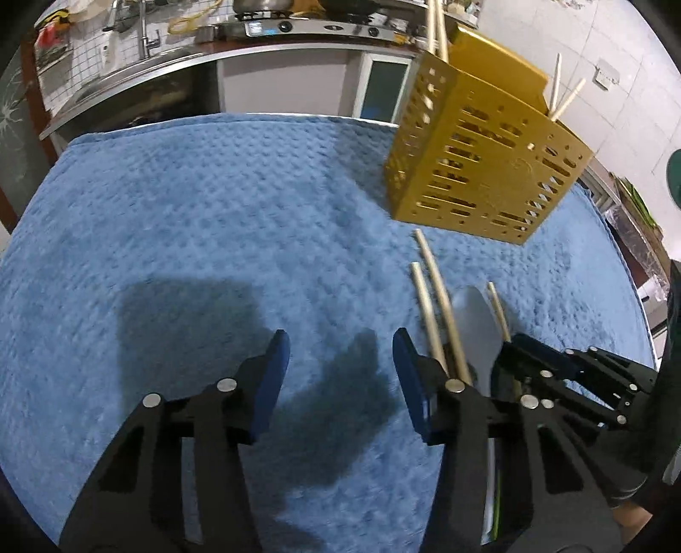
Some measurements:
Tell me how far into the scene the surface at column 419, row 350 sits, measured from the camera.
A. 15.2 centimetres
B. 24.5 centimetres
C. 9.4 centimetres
A
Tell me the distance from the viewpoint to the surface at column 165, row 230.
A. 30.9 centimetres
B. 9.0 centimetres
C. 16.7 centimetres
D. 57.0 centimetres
C
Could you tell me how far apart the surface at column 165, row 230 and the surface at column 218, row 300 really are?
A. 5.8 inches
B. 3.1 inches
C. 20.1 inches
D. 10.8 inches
B
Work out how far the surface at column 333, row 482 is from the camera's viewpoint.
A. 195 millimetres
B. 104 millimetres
B
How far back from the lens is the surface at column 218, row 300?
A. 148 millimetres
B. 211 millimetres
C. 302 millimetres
A
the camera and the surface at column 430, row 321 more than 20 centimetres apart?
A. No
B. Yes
A
